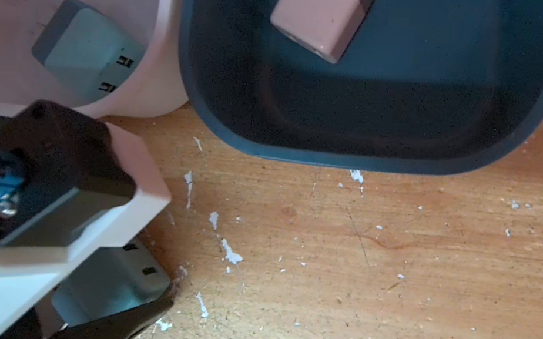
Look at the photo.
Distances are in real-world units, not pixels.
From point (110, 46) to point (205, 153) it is 77 mm.
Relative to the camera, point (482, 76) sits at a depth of 197 mm.
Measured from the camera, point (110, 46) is 250 mm away.
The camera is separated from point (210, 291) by 252 mm.
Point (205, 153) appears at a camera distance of 258 mm.
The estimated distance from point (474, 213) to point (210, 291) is 158 mm.
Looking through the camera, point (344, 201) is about 226 mm away.
